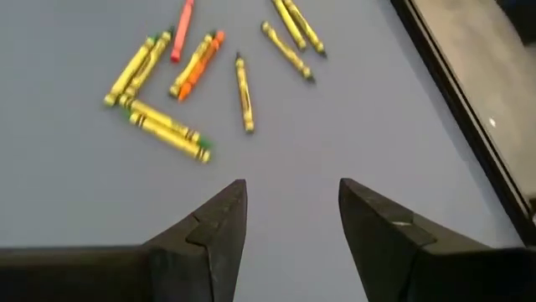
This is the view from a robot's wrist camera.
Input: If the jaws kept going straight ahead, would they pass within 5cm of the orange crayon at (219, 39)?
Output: nope
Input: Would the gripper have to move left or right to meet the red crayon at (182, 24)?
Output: left
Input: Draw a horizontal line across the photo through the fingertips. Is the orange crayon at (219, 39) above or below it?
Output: above
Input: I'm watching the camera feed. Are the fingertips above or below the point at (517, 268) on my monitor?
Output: above
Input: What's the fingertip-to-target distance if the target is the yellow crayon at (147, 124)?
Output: 18.4cm
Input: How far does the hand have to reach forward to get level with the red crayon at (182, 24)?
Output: 21.6cm
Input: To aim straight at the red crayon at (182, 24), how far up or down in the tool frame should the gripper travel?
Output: up: 7.8cm
